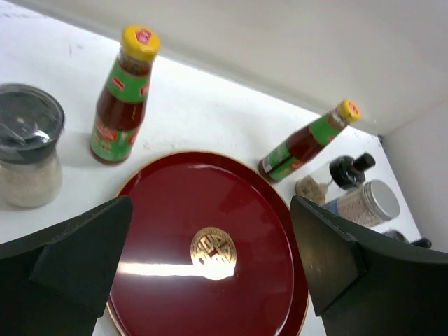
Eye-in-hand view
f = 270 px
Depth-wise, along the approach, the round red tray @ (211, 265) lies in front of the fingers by 5.4 cm.
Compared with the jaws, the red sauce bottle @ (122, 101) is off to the left.
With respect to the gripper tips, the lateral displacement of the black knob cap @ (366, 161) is 23.2 cm right.
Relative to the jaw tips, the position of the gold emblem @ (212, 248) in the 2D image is lower.
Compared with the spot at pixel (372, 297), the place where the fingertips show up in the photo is higher.
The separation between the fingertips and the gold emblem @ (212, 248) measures 24.7 cm.
